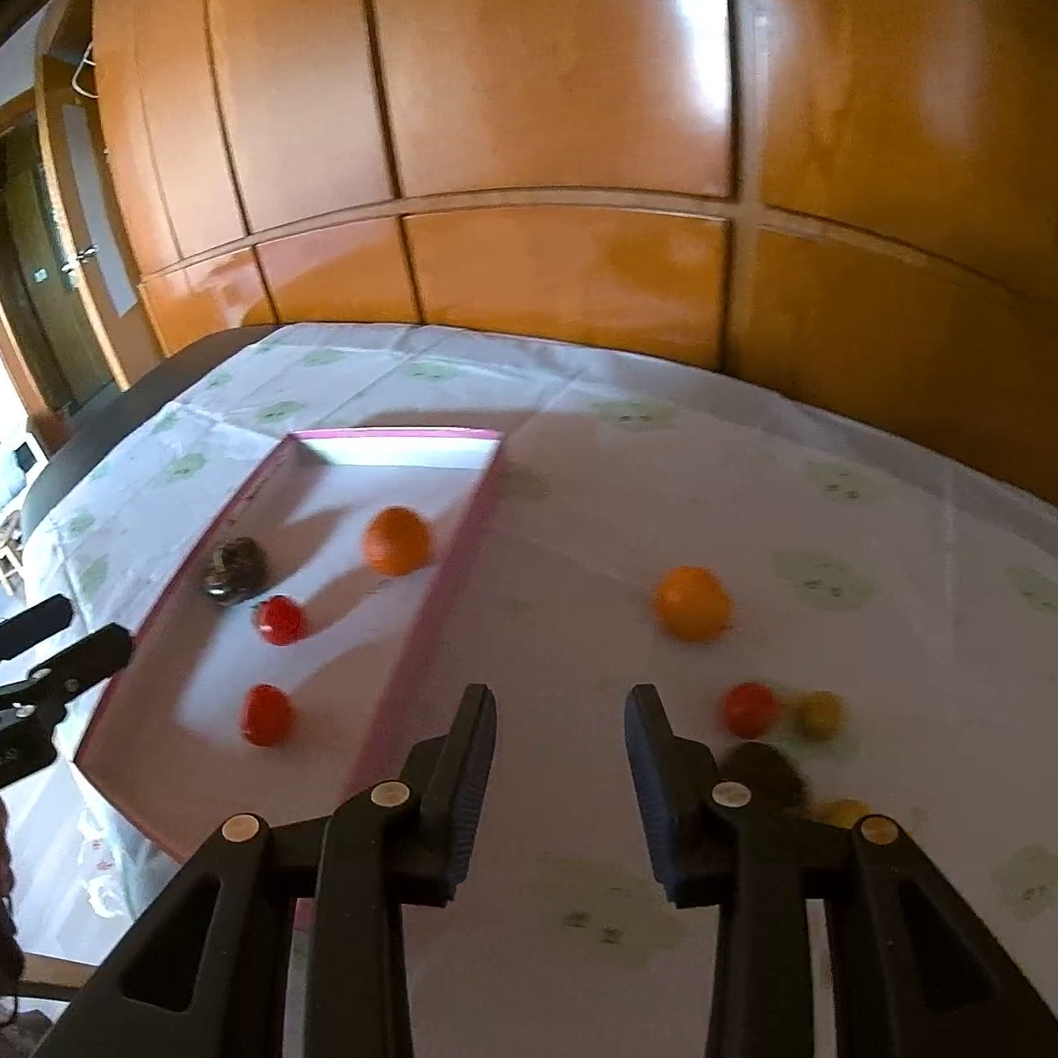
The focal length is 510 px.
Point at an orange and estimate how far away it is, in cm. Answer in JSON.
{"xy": [398, 544], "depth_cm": 25.5}
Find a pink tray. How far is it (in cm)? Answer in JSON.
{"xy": [166, 752], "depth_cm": 20.4}
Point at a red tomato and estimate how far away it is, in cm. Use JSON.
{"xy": [750, 707], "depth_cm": 20.1}
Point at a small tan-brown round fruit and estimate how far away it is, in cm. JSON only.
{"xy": [818, 715], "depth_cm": 19.7}
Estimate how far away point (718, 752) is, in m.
0.207
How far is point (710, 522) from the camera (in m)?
0.296
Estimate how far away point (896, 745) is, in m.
0.196
